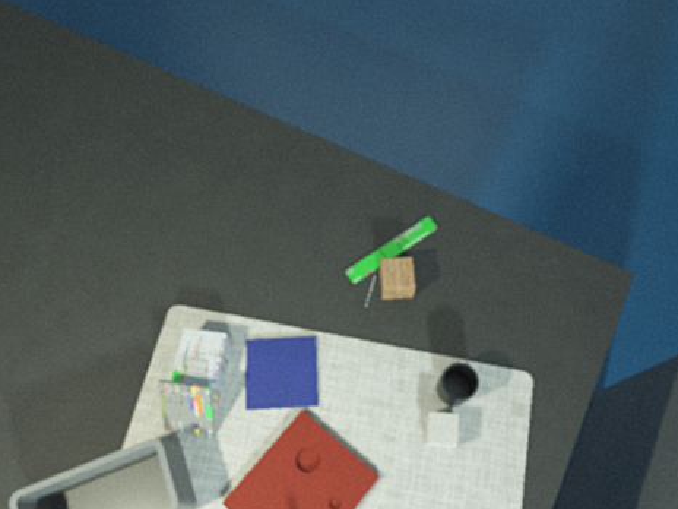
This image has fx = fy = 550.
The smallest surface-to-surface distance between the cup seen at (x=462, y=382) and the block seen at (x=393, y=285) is 13 cm.
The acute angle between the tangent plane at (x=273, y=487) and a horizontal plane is 0°.
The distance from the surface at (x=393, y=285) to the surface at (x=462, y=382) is 17 cm.
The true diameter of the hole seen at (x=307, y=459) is 3 cm.
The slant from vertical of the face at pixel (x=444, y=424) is 90°.
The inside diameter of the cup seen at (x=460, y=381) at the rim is 5 cm.
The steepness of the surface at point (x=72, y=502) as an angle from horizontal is 0°.
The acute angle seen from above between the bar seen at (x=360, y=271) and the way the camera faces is 59°.
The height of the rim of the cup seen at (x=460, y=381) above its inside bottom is 5 cm.
